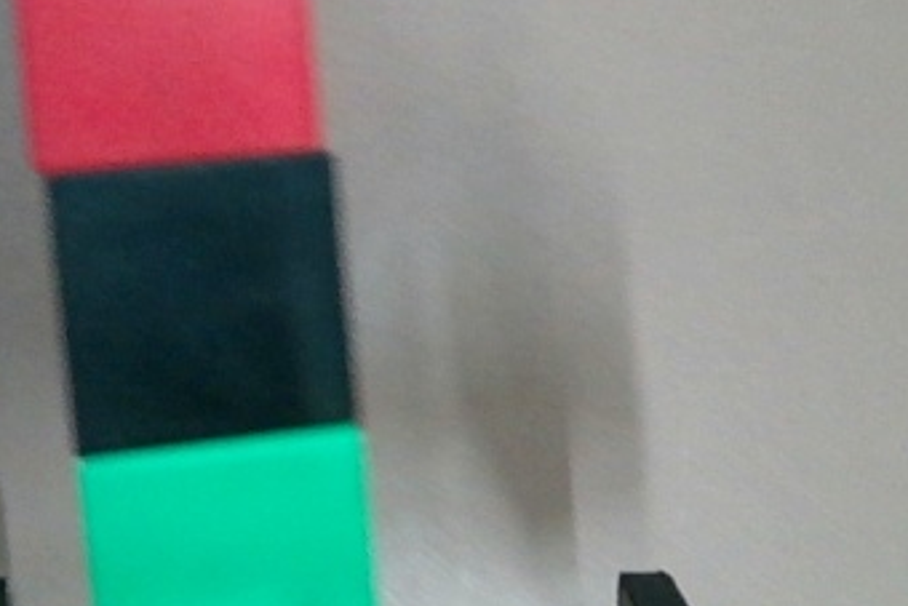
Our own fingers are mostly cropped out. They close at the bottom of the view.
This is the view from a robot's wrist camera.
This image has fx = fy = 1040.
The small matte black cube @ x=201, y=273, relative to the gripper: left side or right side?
Left

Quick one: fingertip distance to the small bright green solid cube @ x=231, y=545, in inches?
1.8in

